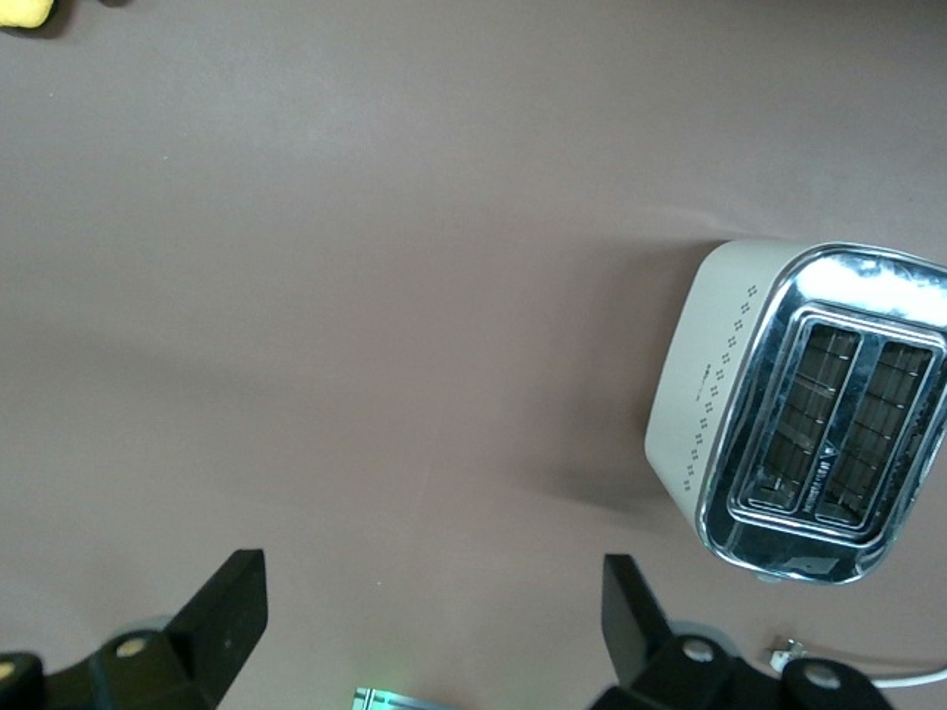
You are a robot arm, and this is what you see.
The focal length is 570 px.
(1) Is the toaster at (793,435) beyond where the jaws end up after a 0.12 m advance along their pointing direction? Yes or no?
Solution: yes
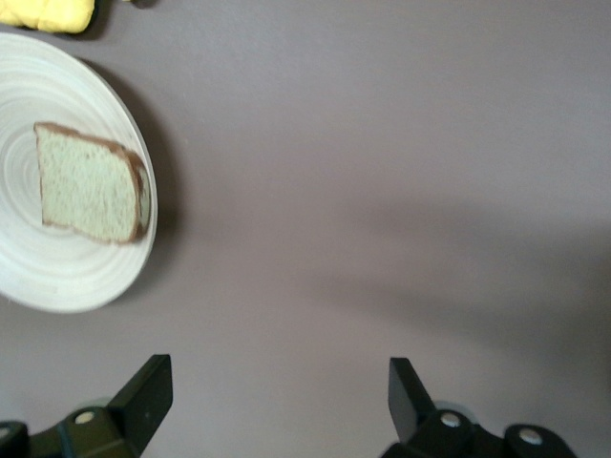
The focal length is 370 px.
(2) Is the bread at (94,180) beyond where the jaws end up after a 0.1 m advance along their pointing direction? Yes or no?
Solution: yes
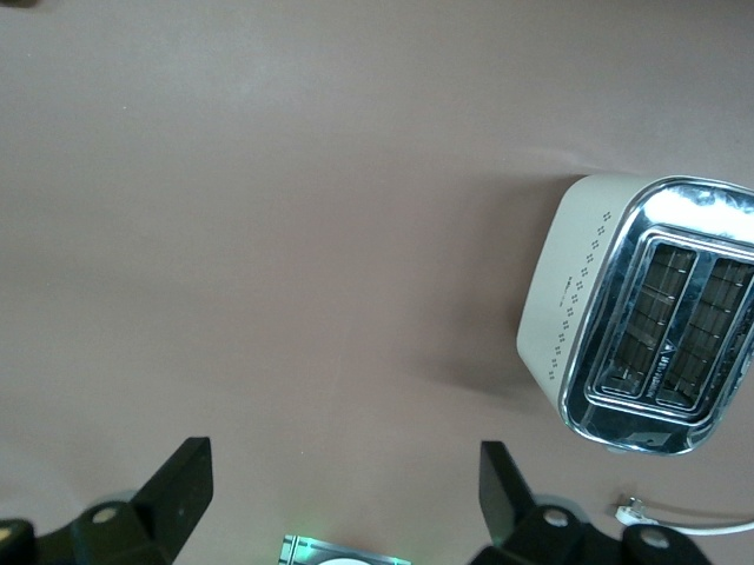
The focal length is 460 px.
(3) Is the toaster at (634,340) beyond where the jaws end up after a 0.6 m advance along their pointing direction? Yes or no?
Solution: no
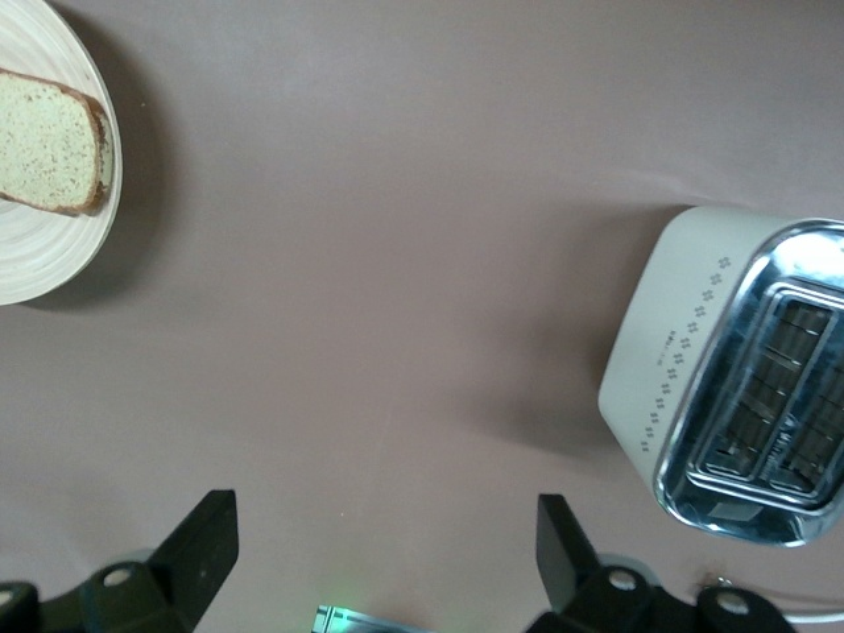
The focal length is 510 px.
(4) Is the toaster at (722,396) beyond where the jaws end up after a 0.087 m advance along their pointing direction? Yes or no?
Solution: yes
